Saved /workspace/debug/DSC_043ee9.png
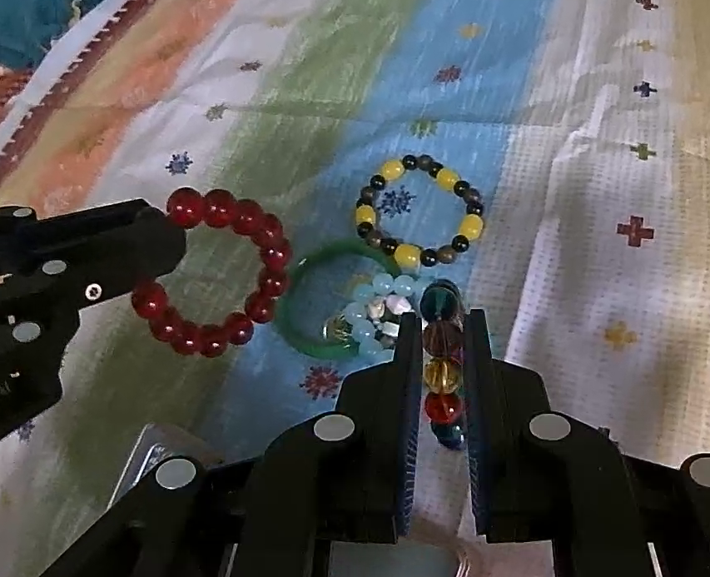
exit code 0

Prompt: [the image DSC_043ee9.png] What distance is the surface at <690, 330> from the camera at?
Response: Around 0.211 m.

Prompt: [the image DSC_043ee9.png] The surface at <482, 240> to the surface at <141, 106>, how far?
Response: About 0.359 m apart.

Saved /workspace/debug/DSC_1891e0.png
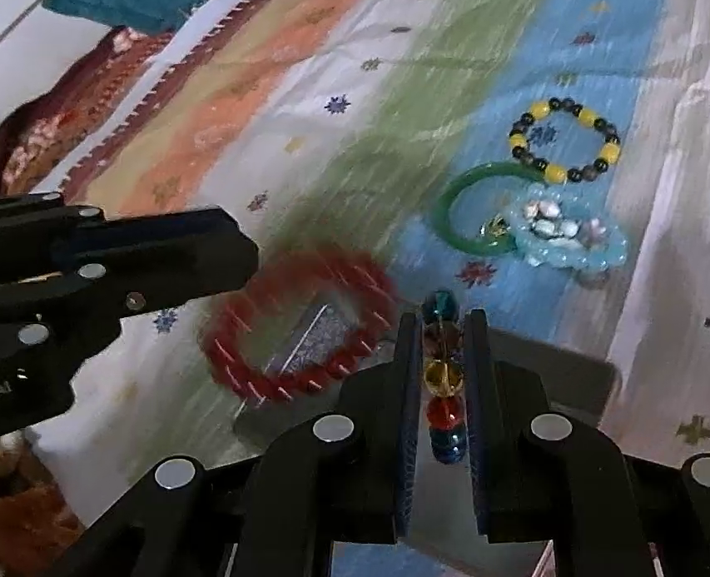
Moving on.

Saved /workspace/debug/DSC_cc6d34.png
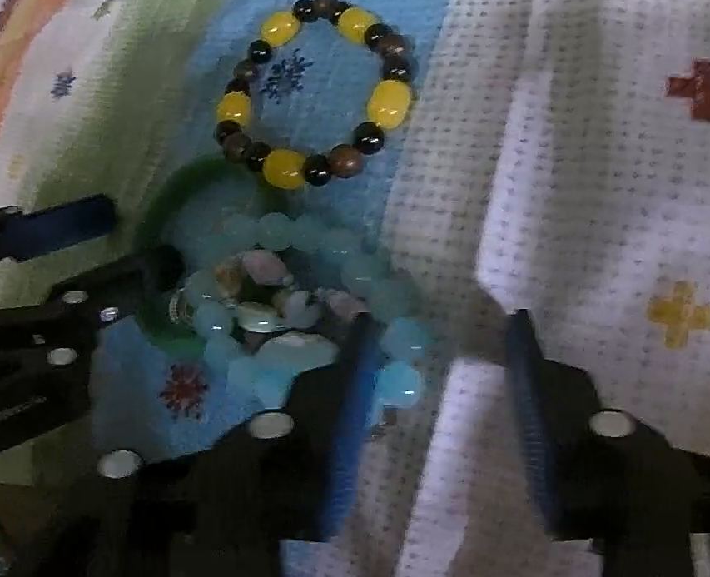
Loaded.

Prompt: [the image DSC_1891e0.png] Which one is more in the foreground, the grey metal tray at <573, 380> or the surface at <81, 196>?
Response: It looks like the grey metal tray at <573, 380> is nearer.

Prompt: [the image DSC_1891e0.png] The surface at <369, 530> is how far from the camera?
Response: Its depth is about 0.072 m.

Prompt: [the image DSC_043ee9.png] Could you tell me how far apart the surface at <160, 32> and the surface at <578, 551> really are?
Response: That's roughly 0.623 m.

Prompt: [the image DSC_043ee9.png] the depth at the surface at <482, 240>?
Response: 0.273 m.

